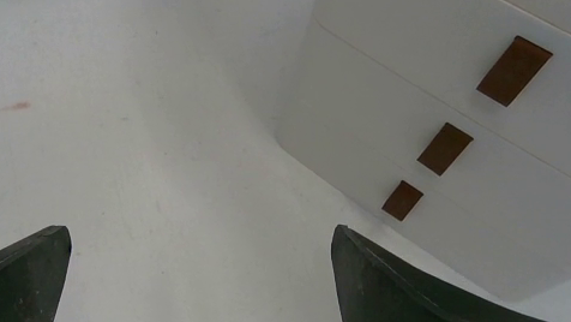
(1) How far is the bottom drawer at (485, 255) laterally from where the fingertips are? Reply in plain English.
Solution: In the left-right direction, the bottom drawer at (485, 255) is displaced from the claw by 22 centimeters right.
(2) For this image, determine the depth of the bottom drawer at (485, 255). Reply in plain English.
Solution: From the viewpoint of this photo, the bottom drawer at (485, 255) is 37 centimeters away.
